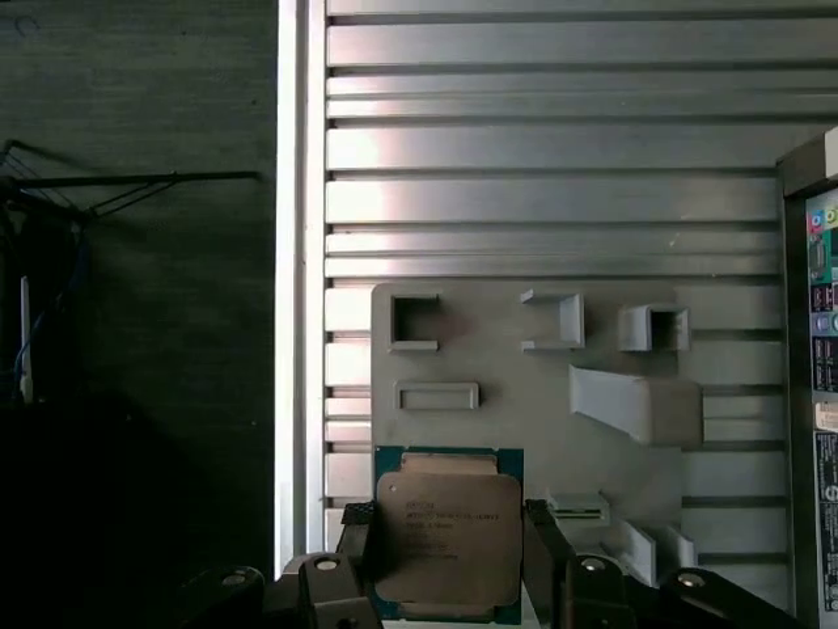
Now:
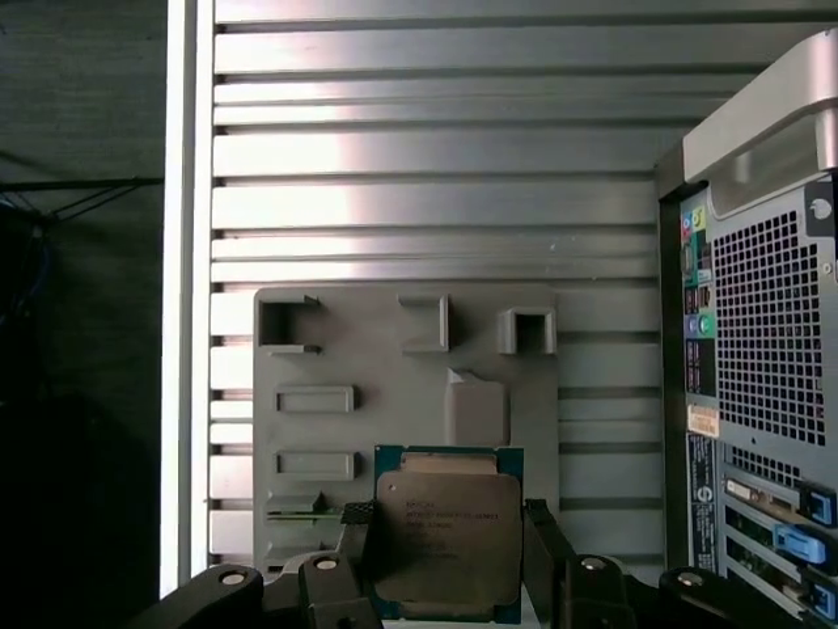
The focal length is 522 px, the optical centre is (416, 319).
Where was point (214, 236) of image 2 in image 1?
[327, 231]
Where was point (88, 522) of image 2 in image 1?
[123, 519]
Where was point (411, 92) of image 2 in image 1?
[528, 86]
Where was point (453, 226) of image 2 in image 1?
[572, 222]
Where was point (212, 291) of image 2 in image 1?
[326, 286]
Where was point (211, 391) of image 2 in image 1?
[325, 387]
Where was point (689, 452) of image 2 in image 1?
[816, 451]
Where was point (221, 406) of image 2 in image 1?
[336, 403]
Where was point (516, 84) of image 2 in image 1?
[634, 79]
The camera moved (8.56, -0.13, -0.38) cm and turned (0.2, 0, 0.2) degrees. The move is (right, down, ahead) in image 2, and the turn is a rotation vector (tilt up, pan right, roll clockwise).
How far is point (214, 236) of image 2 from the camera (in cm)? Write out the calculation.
Match in image 1: (327, 231)
Lens distortion: small
Corrected for the turn = (327, 231) rotated by (-0.2, 0, -0.2) degrees = (327, 233)
Disparity in x = 327 − 214 = 113 px
Pixels from centre = 327 − 416 = -89 px
Depth = (focal length × move right − pixels from centre × move ahead) / disparity = (522 × 8.56 − (-89) × (-0.38)) / 113 = (4468.32 − 33.82) / 113 = 4434.5 / 113 = 39.2 cm
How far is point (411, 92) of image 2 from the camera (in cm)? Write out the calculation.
Match in image 1: (528, 86)
Lens distortion: small
Corrected for the turn = (528, 86) rotated by (-0.2, 0, -0.2) degrees = (527, 88)
Disparity in x = 527 − 411 = 116 px
Pixels from centre = 527 − 416 = 111 px
Depth = (focal length × move right − pixels from centre × move ahead) / disparity = (522 × 8.56 − 111 × (-0.38)) / 116 = (4468.32 − (-42.18)) / 116 = 4510.5 / 116 = 38.9 cm
